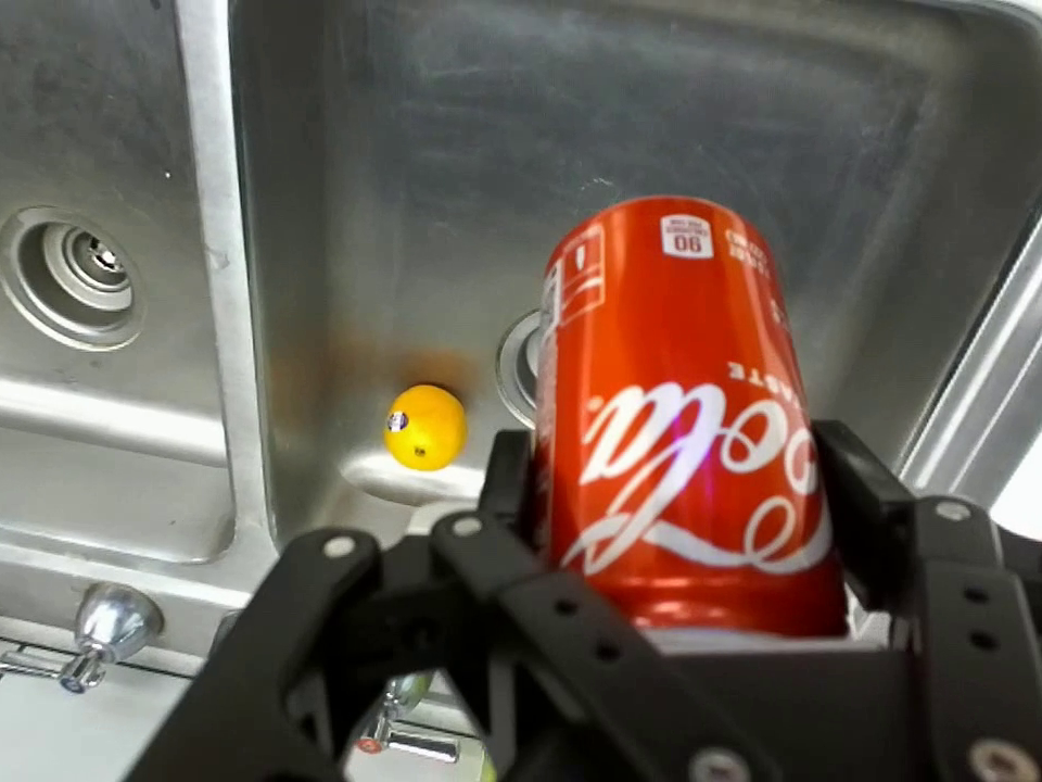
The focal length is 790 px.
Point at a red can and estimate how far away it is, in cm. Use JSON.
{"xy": [682, 413], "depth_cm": 13.7}
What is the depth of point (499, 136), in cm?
47.5
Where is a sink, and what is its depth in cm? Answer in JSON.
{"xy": [220, 282], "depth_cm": 41.5}
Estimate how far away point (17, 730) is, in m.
0.576
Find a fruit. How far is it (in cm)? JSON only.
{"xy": [429, 427], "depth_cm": 55.0}
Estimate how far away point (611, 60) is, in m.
0.441
